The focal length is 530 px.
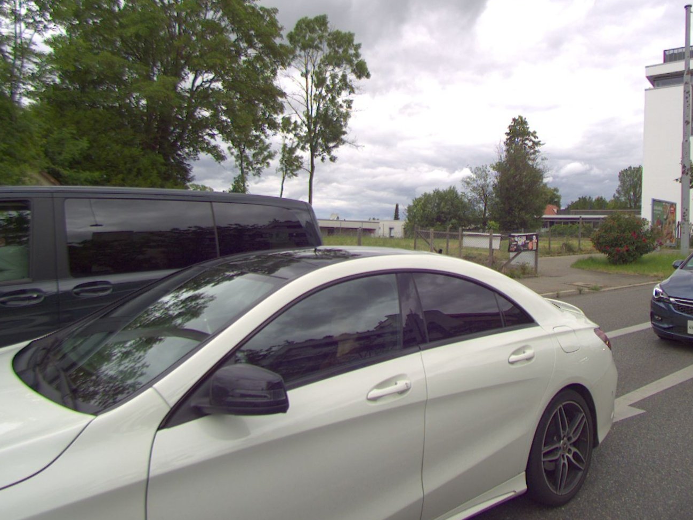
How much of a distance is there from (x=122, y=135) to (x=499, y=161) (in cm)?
4781

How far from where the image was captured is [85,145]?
22.1 m

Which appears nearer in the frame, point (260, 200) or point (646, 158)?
point (260, 200)

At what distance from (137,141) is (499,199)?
150 feet

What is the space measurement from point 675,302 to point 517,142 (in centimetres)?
5386

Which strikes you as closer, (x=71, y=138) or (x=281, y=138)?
(x=71, y=138)

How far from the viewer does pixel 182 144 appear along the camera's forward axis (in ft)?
86.5

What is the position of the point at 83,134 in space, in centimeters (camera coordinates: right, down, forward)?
(-1069, -499, 2243)

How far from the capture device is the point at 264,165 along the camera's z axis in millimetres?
40595

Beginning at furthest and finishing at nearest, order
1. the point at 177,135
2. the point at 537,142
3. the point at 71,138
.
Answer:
the point at 537,142, the point at 177,135, the point at 71,138

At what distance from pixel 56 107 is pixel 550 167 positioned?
164 ft

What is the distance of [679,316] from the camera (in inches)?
250

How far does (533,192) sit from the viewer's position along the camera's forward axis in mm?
59289

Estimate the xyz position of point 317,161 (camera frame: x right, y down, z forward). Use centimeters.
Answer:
(-178, -598, 3337)

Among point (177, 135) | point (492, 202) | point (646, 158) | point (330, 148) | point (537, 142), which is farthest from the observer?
point (646, 158)

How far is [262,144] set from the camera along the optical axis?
38624 millimetres

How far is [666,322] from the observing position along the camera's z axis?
6.66 meters

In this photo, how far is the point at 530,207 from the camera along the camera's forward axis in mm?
59472

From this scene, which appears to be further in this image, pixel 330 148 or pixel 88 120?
pixel 330 148

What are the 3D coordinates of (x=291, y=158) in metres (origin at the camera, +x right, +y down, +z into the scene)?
(-4.17, -7.57, 40.87)

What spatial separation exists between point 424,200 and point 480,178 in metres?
7.80

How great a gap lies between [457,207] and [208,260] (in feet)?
181

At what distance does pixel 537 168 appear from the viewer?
59.2 meters
